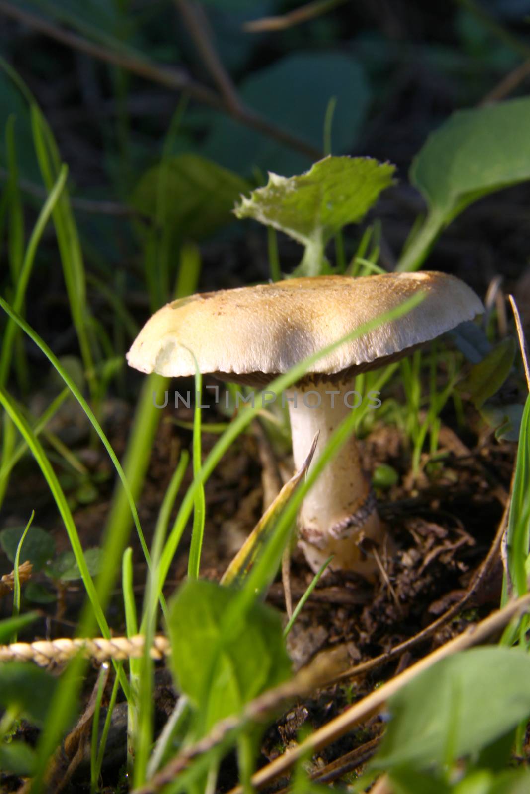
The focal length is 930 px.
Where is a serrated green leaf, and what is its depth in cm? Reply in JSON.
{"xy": [319, 198], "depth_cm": 23.8}
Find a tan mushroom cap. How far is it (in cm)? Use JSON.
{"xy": [299, 325], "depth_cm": 19.4}
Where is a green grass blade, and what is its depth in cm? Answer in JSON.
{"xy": [249, 417], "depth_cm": 16.0}
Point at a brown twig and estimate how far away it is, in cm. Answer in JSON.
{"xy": [442, 618], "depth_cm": 21.0}
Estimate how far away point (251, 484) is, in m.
0.281
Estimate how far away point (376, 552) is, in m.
0.237
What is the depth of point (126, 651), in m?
0.177
